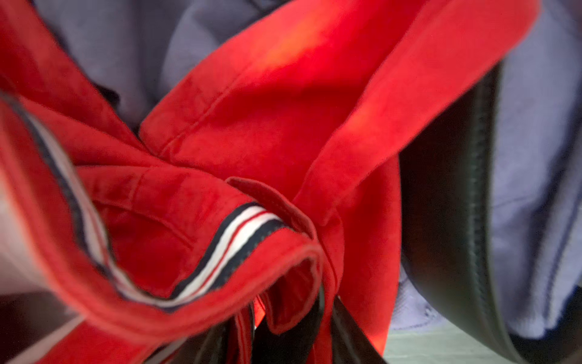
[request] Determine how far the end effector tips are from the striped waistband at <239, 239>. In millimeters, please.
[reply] 39 mm.
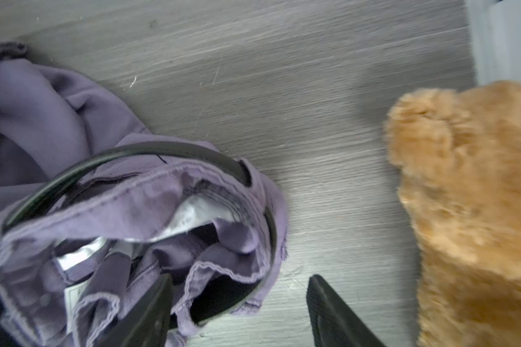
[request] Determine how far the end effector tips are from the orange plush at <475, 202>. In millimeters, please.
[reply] 145 mm.
